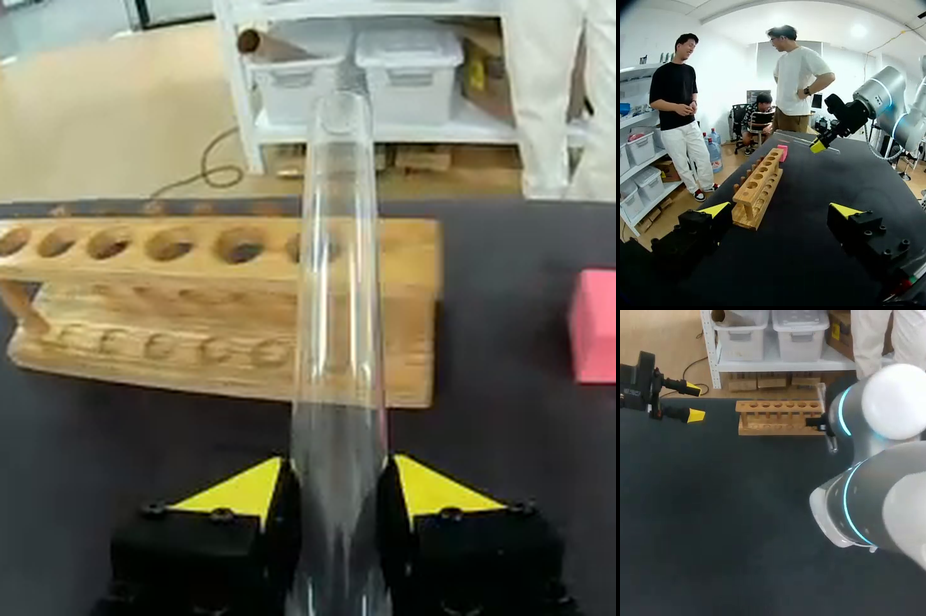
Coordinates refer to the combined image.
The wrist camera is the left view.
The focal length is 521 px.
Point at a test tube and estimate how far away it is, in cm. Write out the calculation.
Pixel: (332, 437)
Edge pixels: (292, 469), (384, 469)
Apparent span = 384 - 292 = 92 px
True span: about 1.9 cm
Depth = focal length * true span / apparent span = 521 * 1.9 / 92 = 10.8 cm
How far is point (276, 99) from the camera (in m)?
1.495
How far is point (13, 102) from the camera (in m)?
2.495
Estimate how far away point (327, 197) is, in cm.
14.3
